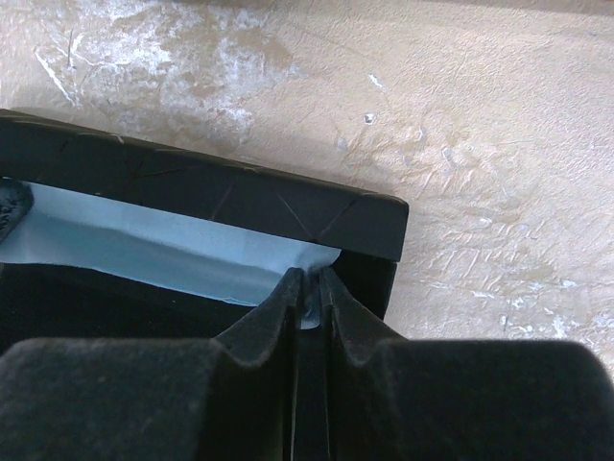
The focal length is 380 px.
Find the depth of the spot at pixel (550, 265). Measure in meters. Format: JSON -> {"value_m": 0.146}
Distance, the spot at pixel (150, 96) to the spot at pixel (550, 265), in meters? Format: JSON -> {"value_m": 0.169}
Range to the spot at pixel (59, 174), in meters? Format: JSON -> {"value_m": 0.119}
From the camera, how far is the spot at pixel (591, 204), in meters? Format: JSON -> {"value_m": 0.140}
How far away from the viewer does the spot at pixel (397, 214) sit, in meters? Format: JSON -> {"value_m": 0.119}
